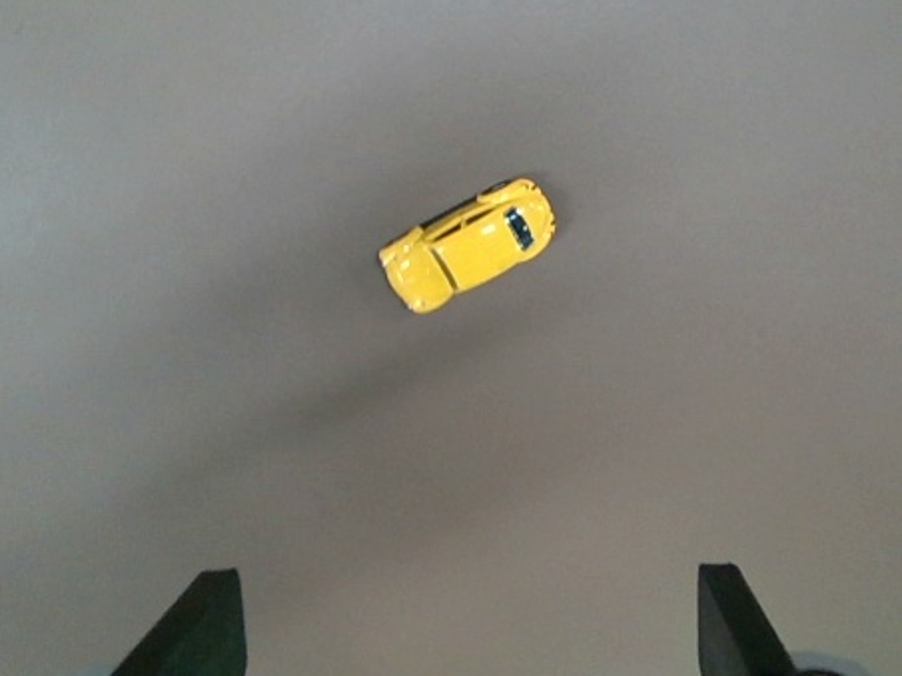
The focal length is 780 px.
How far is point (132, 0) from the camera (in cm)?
41.3
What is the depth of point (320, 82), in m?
0.436
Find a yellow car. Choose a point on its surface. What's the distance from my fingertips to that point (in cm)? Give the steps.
Where the fingertips would meet: at (474, 577), depth ≈ 16.4 cm
Yellow car: at (455, 252), depth ≈ 44.4 cm
Forward = object depth - fingertip depth = 44.4 - 16.4 = 28.0 cm
Right of the fingertips ≈ -2.9 cm
Down from the fingertips ≈ -8.5 cm
Distance = sqrt(forward^2 + right^2 + down^2) = sqrt(28.0^2 + (-2.9)^2 + (-8.5)^2) = 29.4 cm
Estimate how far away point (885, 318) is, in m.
0.514
